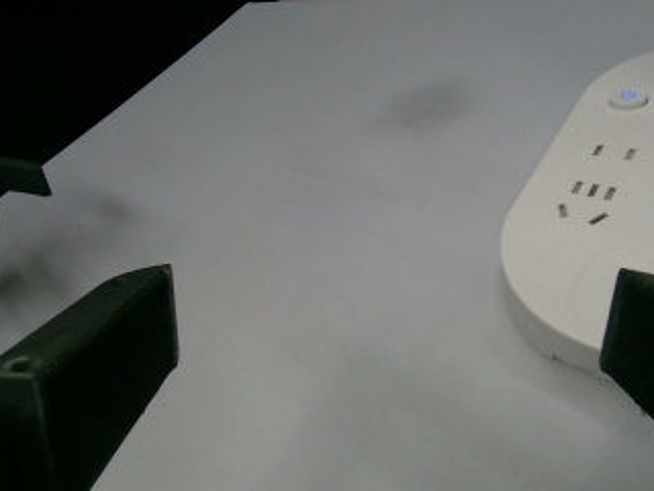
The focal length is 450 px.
Point (88,424) has a depth from the camera of 6.6 centimeters.
distance from point (483,131) to point (88,424) is roughly 25.9 centimeters
From the camera's viewpoint, the farther of point (162,91) and point (481,389) is point (162,91).
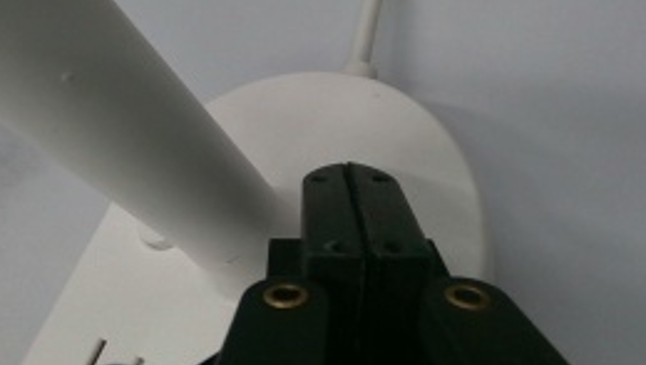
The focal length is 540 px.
Point (619,83) has a depth from the camera of 14.6 centimeters.
distance from point (125,207) to point (495,232) is roughly 9.2 centimeters
From the camera's viewpoint, the farther of point (634,13) and point (125,207) is point (634,13).
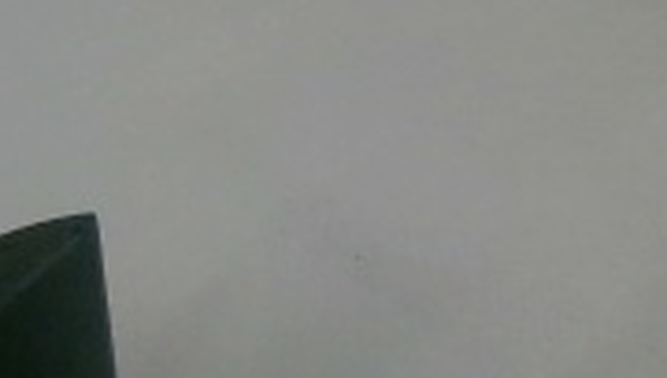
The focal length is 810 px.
Point (661,24) has a depth from the camera of 26.5 centimeters.
distance from point (661,24) to point (38,1) is roughly 19.9 centimeters
From the camera's viewpoint, the farther of point (205,161) and point (631,357) is point (205,161).
